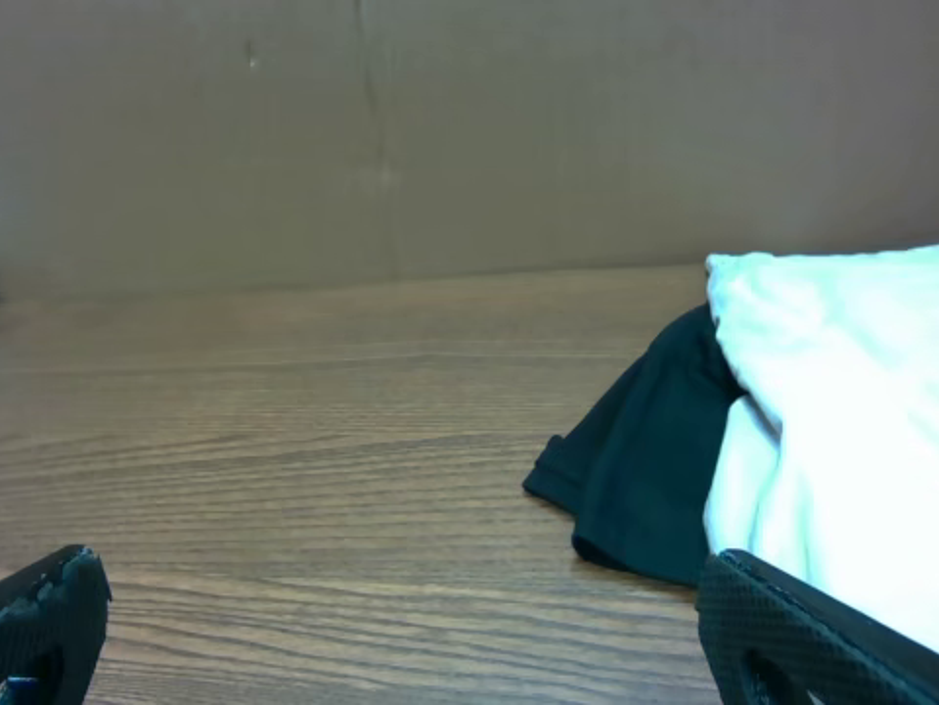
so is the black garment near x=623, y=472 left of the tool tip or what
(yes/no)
no
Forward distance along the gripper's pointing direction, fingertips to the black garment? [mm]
approx. 206 mm
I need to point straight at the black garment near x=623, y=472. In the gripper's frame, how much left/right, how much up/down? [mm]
right: 115 mm, down: 126 mm
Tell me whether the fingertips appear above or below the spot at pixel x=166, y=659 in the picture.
above
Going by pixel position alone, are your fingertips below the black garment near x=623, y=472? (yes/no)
yes
